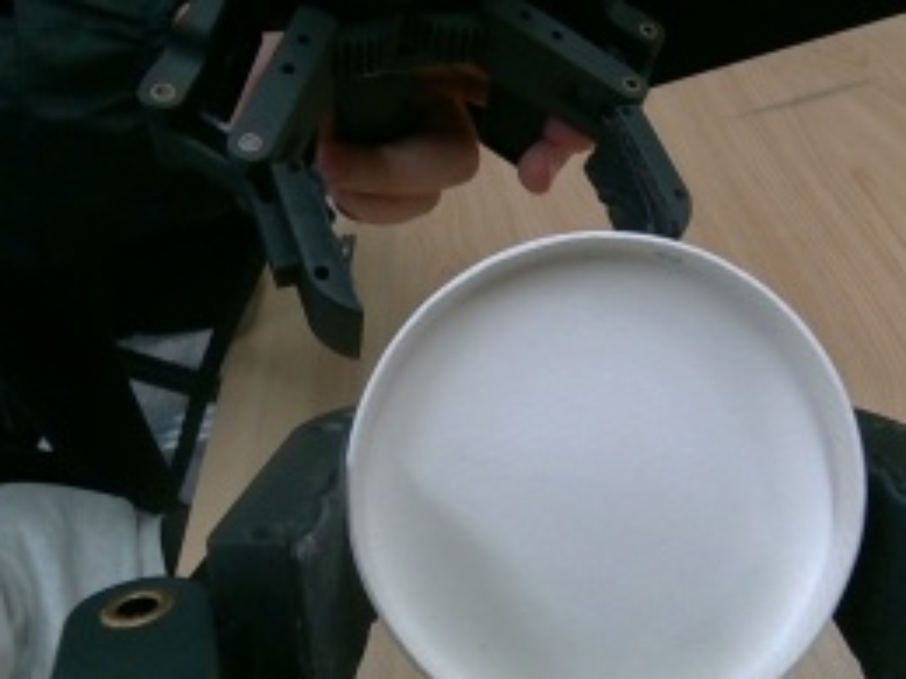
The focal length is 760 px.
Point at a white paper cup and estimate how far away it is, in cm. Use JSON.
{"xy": [606, 477], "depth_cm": 8.3}
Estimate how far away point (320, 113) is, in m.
0.187
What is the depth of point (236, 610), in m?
0.069
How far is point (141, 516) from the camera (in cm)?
41.4
